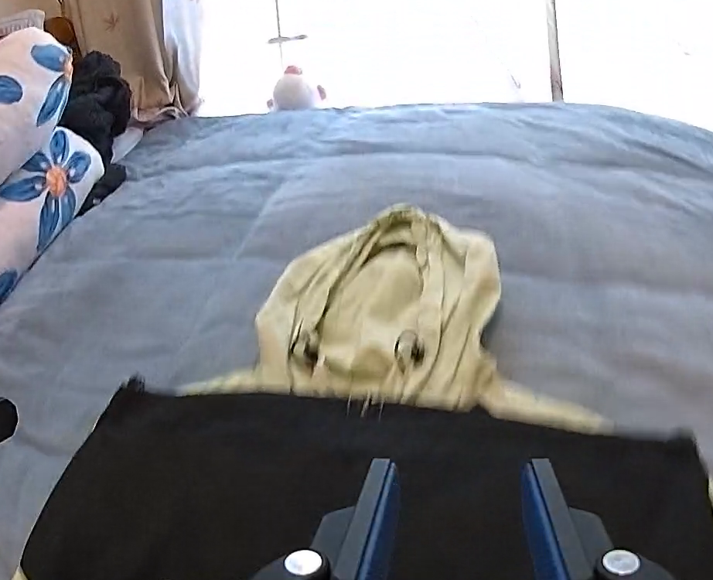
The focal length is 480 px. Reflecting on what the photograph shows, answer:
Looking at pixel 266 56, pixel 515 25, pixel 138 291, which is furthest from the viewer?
pixel 266 56

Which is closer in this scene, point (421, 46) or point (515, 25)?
point (515, 25)

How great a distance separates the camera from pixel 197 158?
1.03 meters

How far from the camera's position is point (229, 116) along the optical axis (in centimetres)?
131.9

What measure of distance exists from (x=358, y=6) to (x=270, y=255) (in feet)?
2.95

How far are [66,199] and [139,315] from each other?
1.641 ft

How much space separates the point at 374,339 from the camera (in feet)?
1.51

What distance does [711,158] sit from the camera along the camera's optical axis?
0.75 meters

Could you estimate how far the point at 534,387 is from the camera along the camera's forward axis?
0.40m

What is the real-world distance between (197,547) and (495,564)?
0.22 metres

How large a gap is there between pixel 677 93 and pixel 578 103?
0.30 metres

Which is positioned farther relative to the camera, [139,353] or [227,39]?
[227,39]

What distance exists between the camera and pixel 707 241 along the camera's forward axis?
0.53 meters

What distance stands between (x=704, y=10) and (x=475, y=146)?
2.572ft

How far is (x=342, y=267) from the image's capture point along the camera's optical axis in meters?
0.55

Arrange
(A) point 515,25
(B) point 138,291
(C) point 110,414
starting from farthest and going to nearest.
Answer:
1. (A) point 515,25
2. (B) point 138,291
3. (C) point 110,414

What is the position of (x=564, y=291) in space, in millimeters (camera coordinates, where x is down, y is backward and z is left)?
(-1, -495, -233)

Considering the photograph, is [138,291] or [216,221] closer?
[138,291]

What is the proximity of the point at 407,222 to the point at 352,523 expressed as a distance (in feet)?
1.74

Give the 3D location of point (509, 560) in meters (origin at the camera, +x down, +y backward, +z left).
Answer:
(0.175, -0.258, -0.093)

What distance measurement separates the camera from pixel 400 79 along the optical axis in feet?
4.04

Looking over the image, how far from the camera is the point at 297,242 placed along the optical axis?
0.65 meters

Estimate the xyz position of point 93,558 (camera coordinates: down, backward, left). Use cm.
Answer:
(20.3, -29.9, 23.1)
